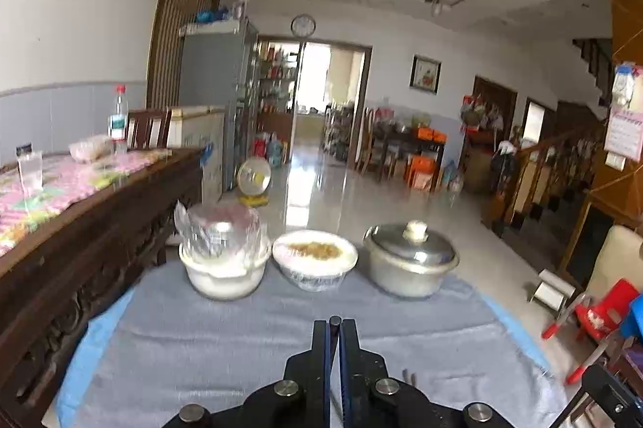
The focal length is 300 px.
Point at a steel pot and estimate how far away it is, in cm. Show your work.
Location: (412, 258)
Opposite edges: (407, 223), (417, 297)
Apparent span = sqrt((417 - 407)^2 + (297 - 223)^2) = 75 px
Actual span: about 16.1 cm
Distance from the camera = focal length * actual span / apparent span = 300 * 16.1 / 75 = 64.4 cm
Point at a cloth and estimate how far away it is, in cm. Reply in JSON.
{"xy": [178, 349], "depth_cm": 41.8}
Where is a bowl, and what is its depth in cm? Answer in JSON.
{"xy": [217, 278], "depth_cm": 50.5}
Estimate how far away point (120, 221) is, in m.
0.487
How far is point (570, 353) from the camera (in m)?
1.296
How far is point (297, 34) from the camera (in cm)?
365.5
